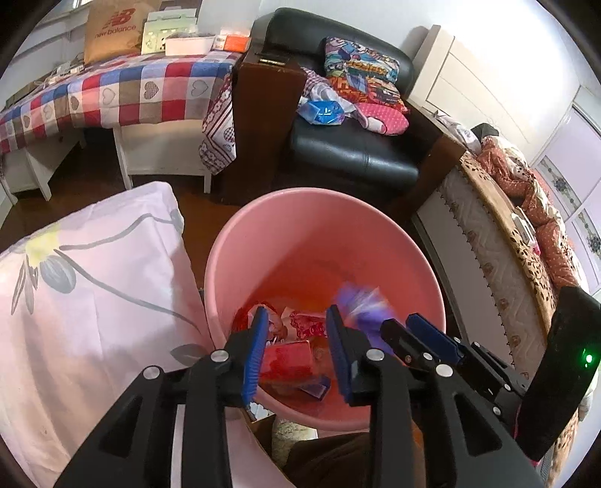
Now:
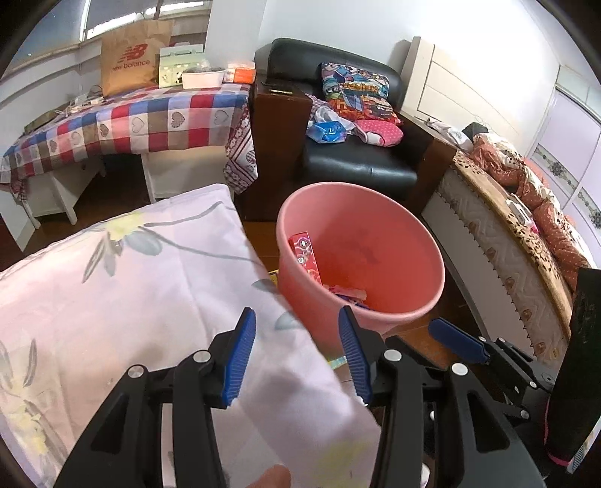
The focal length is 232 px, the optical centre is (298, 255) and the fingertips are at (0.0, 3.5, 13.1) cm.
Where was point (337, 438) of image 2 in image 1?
out of view
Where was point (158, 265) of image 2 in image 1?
[70, 307]
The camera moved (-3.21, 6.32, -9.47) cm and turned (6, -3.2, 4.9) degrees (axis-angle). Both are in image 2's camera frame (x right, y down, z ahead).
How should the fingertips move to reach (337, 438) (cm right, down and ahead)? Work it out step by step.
In image 1: out of view, so can't triangulate
Estimated depth: about 14.6 cm
Right of the camera: about 3.2 cm
Down from the camera: about 15.2 cm
From the fingertips = (right, down, depth) - fingertips = (3.2, 15.2, 14.6) - (0.0, 3.5, 13.1) = (3.2, 11.7, 1.5) cm
Would closing now pinch that exact spot? no
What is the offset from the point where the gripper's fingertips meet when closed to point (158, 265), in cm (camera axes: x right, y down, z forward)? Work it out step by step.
In image 1: (70, 307)
Lens distortion: too large to triangulate
Estimated depth: about 22.2 cm
Right of the camera: about -15.5 cm
Down from the camera: about 1.2 cm
From the fingertips = (right, down, depth) - fingertips = (-15.5, 1.2, 22.2) - (0.0, 3.5, 13.1) = (-15.5, -2.3, 9.1) cm
Would closing now pinch that exact spot? no
